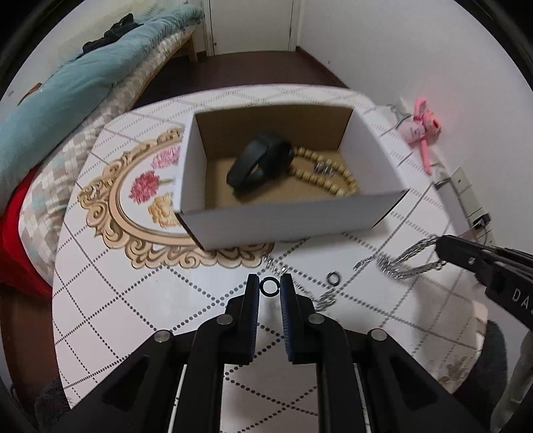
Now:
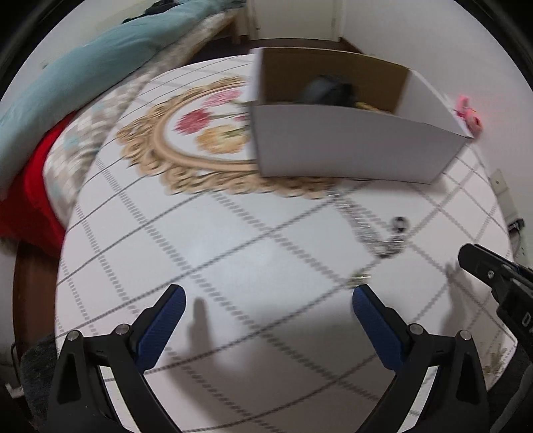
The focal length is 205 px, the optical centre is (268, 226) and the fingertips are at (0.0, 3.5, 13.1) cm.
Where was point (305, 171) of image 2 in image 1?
[242, 243]
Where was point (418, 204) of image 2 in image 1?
[355, 253]
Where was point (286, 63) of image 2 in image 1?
[223, 123]
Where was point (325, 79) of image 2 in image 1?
[260, 142]
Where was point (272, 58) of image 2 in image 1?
[206, 121]
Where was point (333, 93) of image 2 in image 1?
[266, 157]
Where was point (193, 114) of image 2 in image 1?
[143, 177]
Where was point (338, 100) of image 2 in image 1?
[272, 161]
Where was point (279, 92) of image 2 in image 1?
[221, 150]
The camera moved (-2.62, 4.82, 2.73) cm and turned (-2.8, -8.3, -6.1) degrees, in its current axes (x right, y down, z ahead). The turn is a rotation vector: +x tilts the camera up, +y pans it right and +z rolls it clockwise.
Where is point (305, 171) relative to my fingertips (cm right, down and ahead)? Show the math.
In image 1: (242, 243)
Lens distortion: small
Without the rotation = (242, 243) rotated by (2.8, 8.3, 6.1) degrees = (271, 232)
Shift in y = 232 - 171 = 61 px
Pixels from centre = 232 - 226 = 6 px
Depth = (focal length * move down - pixels from centre * move ahead) / shift = (205 * 4.82 - 6 * 2.73) / 61 = (988.1 - 16.38) / 61 = 971.72 / 61 = 15.9 cm
Right of the camera: about 3.0 cm
Down from the camera: about -4.4 cm
From the fingertips = (right, down, depth) - fingertips = (3.0, -4.4, 15.9) - (0.0, 3.5, 13.1) = (3.0, -7.9, 2.8) cm
Between the fingers? no
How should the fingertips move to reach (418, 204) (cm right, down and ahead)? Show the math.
In image 1: (355, 253)
Lens distortion: too large to triangulate
Depth by eye: about 14.5 cm
Right of the camera: about 13.4 cm
Down from the camera: about -1.9 cm
From the fingertips = (right, down, depth) - fingertips = (13.4, -1.9, 14.5) - (0.0, 3.5, 13.1) = (13.4, -5.4, 1.4) cm
Between the fingers? no
